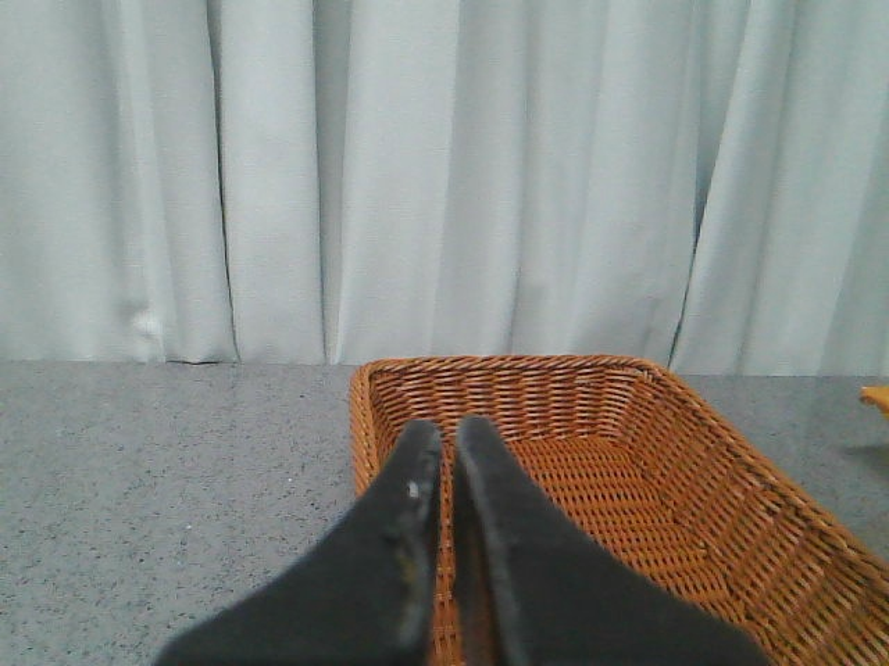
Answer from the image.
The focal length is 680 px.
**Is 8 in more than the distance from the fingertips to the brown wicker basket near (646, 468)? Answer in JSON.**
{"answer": false}

